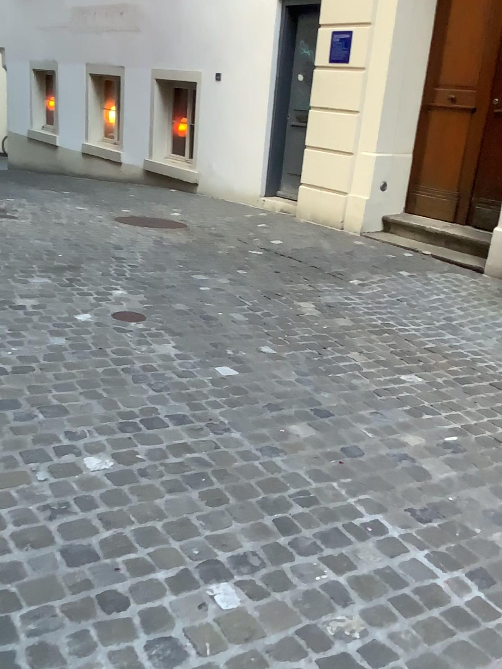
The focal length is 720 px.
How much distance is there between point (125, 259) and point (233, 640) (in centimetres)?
351

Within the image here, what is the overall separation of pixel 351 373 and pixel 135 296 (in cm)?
138

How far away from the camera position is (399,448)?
2.82 meters

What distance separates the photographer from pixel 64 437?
2464 millimetres

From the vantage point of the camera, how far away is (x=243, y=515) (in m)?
2.20

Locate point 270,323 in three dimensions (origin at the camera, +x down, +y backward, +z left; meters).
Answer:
(-0.06, -4.08, -0.11)

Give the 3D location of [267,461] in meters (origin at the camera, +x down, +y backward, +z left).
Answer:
(0.45, -2.55, -0.06)

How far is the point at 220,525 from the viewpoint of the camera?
83.9 inches

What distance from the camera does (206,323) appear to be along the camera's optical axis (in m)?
3.90

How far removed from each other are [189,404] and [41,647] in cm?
141

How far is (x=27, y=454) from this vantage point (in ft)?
7.61

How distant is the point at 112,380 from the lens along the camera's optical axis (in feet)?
9.81

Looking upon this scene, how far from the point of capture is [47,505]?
2072 millimetres

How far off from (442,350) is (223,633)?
2.69 m

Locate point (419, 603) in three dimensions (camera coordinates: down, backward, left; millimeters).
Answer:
(717, -1920, -448)

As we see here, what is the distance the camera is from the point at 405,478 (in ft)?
8.53
